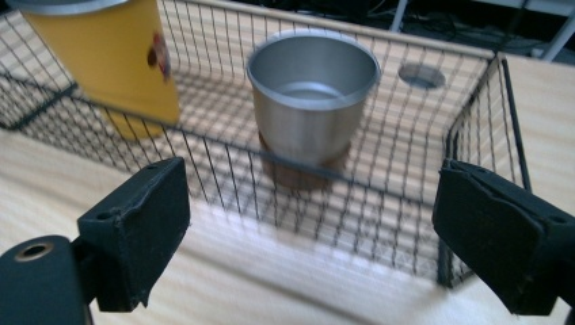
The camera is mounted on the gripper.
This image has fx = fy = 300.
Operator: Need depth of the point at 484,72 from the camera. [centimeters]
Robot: Depth: 21.3 centimeters.
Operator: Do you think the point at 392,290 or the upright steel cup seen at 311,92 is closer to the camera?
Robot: I'd say the point at 392,290.
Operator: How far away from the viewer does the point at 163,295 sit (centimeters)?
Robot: Maybe 17.4 centimeters.
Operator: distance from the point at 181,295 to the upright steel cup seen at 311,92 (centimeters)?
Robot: 16.3 centimeters or so.
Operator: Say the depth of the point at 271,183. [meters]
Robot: I'd say 0.224 meters.
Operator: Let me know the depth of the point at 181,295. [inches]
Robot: The point at 181,295 sits about 6.9 inches away.
